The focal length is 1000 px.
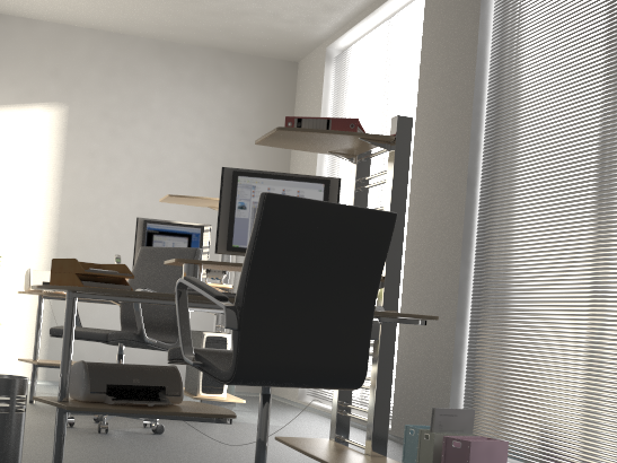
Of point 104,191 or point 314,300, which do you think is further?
point 104,191

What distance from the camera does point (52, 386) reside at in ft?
26.3

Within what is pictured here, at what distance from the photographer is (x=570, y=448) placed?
14.3 feet

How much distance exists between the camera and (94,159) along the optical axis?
27.8ft

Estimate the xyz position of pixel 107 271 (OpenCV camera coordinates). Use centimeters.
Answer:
(-81, 16, 405)

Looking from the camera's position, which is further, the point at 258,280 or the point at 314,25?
the point at 314,25

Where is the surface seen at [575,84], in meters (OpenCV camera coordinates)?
(1.24, -0.68, 4.69)

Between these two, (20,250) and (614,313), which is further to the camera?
(20,250)

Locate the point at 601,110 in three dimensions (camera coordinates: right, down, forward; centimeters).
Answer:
(129, -53, 445)

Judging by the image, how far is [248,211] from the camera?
433cm

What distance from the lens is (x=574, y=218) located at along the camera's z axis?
4.54 metres

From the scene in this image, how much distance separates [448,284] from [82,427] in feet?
7.12

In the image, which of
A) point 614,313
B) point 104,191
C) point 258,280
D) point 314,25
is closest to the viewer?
point 258,280

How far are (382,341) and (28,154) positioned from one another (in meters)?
5.03

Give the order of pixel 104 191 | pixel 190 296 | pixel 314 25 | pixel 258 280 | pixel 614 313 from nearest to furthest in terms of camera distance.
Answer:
pixel 258 280 < pixel 190 296 < pixel 614 313 < pixel 314 25 < pixel 104 191

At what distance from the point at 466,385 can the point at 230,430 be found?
1441mm

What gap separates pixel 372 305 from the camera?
3289 mm

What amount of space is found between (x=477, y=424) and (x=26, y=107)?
493 cm

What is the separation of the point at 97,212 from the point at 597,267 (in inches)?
201

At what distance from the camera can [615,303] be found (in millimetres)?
4164

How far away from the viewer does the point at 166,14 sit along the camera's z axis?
314 inches

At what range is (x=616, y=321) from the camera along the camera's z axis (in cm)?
414

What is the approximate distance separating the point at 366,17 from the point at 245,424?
10.2ft
